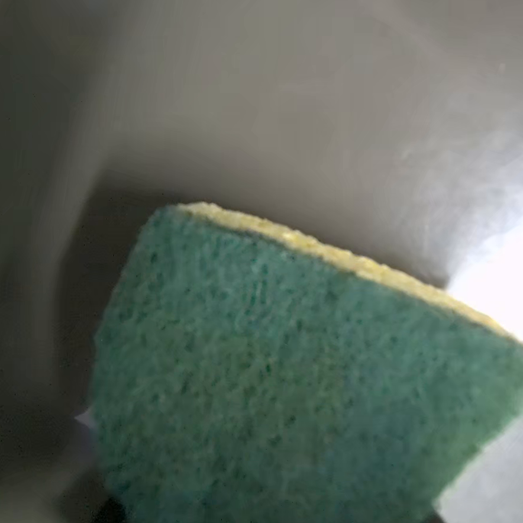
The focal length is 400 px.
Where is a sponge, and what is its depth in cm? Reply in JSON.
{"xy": [303, 387], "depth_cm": 6.4}
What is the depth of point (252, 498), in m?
0.07
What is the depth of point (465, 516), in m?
0.10
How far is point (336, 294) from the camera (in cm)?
6.1
